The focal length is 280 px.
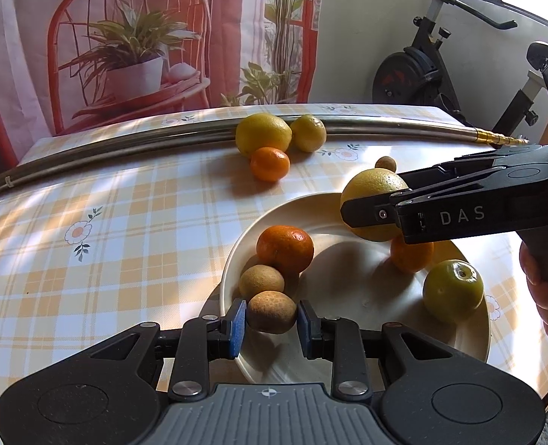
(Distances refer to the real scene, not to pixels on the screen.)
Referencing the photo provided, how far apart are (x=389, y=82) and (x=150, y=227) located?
1396mm

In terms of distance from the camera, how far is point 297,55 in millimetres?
873

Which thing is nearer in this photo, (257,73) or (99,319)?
(99,319)

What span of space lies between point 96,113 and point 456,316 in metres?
0.69

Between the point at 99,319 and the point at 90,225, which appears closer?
the point at 99,319

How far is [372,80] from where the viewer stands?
1.39 meters

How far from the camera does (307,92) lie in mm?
1060

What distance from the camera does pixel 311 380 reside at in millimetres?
149

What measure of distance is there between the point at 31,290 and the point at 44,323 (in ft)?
0.14

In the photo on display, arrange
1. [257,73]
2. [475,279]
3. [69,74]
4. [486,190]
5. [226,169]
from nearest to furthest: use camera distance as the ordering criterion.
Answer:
1. [486,190]
2. [475,279]
3. [226,169]
4. [69,74]
5. [257,73]

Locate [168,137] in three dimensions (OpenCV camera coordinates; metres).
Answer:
(-0.129, -0.106, 0.319)

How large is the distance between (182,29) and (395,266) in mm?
673

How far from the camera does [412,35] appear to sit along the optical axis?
1196mm

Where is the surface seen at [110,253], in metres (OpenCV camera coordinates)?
(-0.140, 0.025, 0.213)

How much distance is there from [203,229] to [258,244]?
72 mm

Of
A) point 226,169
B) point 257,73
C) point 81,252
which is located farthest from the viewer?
point 257,73

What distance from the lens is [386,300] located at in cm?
19.2

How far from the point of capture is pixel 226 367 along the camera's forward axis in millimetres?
155

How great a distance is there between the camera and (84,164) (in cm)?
30.0

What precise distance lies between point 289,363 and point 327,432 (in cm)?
12.0

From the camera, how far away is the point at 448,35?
79.8 centimetres

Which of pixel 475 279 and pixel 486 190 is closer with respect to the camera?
pixel 486 190

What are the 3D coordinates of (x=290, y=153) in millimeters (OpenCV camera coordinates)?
(20, -85, 336)
